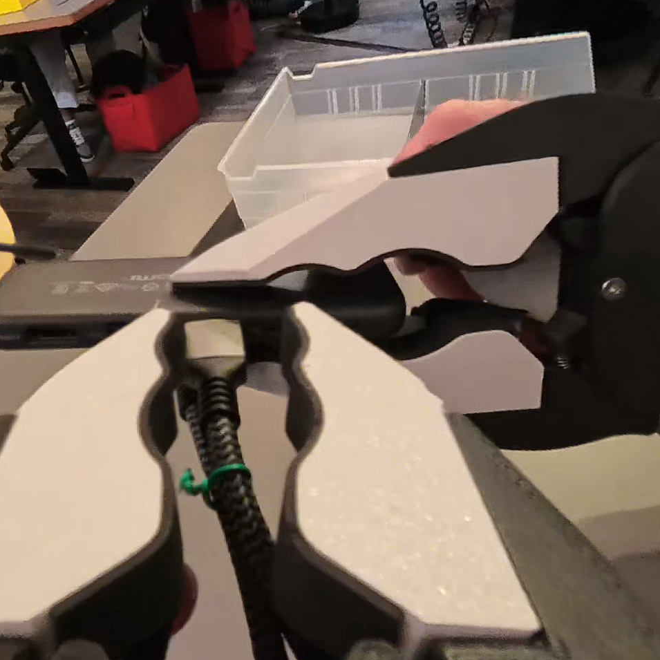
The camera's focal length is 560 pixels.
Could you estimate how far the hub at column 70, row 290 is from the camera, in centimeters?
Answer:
Estimated at 15.1cm.
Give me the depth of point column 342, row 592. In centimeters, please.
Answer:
Close to 6.6cm.
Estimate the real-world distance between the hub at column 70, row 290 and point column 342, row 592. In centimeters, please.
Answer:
Just about 12.2cm.
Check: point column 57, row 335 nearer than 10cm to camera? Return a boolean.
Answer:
False
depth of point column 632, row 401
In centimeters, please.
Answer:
The camera is 16.7cm from point column 632, row 401.
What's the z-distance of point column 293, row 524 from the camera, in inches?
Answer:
Its depth is about 2.8in.
